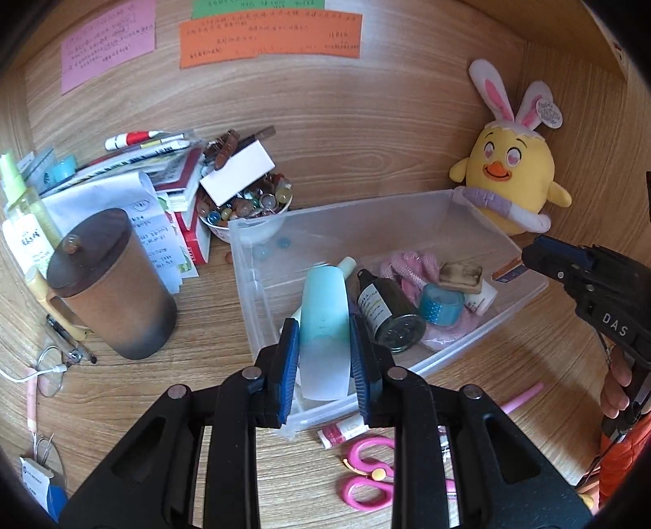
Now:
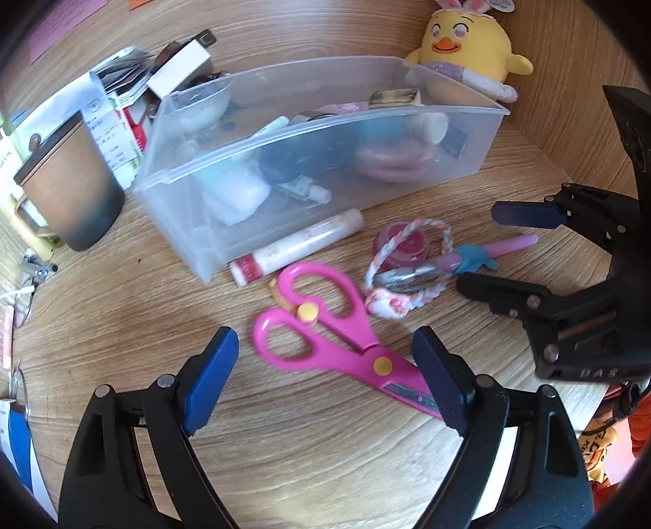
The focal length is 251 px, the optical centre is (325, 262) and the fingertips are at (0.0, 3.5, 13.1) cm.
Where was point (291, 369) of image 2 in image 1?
[366, 510]
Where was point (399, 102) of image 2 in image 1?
[466, 284]
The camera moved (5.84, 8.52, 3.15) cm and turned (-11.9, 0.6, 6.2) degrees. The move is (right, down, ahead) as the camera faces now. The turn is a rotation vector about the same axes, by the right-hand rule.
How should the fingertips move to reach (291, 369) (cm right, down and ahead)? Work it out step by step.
In image 1: (366, 510)
Lens distortion: too large to triangulate
Estimated depth ≈ 11.2 cm
Right of the camera ≈ -1.7 cm
Down from the camera ≈ 5.1 cm
Offset = (right, down, depth) - fingertips = (-1.7, 5.1, 11.2) - (0.0, 3.5, 13.1) = (-1.7, 1.6, -1.9) cm
Between the fingers? maybe
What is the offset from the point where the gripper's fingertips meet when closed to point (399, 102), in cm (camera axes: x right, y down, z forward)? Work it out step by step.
In image 1: (466, 284)
Lens distortion: too large to triangulate
Estimated depth ≈ 15.0 cm
Right of the camera ≈ 5.4 cm
Down from the camera ≈ -11.7 cm
Offset = (right, down, depth) - fingertips = (5.4, -11.7, 15.0) - (0.0, 3.5, 13.1) = (5.4, -15.2, 1.9) cm
Between the fingers? no
